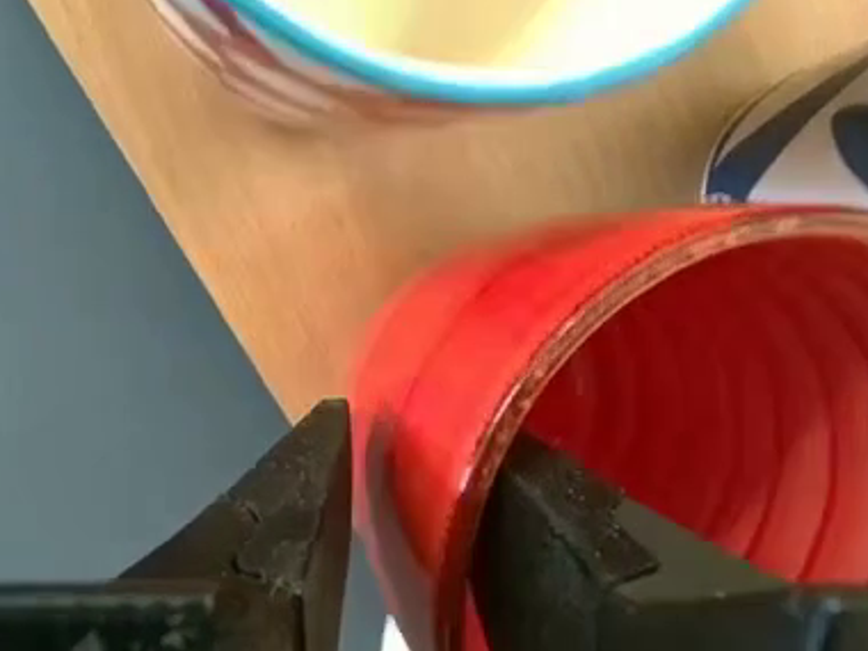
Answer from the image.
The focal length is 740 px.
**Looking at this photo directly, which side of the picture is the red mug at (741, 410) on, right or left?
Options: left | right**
right

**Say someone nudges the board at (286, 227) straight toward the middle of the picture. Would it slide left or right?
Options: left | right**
right

